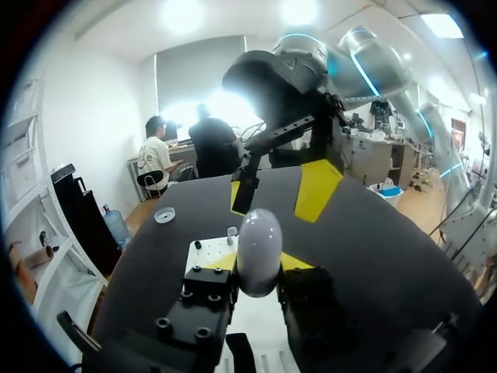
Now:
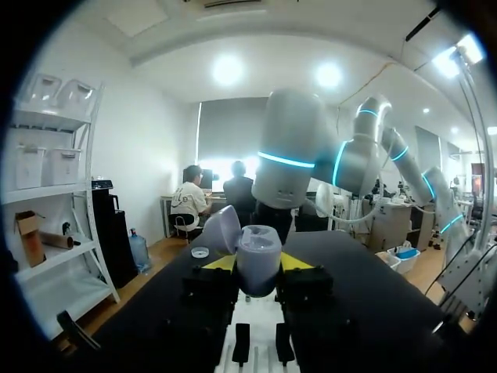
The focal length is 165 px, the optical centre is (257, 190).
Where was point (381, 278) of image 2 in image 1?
[391, 223]
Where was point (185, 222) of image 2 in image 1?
[155, 180]
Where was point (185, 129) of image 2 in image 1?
[142, 85]
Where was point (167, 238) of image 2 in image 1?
[143, 202]
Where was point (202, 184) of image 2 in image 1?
[166, 135]
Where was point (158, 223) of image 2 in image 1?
[130, 190]
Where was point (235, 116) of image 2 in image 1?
[194, 60]
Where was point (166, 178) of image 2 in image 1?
[129, 140]
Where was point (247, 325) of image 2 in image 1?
[244, 335]
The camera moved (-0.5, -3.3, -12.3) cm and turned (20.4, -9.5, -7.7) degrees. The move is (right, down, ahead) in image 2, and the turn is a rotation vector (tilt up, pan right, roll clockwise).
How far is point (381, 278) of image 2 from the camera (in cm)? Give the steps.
Match in image 1: (391, 223)
Lens distortion: too large to triangulate
Estimated depth ≈ 29.8 cm
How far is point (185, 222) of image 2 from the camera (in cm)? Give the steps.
Match in image 1: (155, 180)
Lens distortion: too large to triangulate
Estimated depth ≈ 168.7 cm
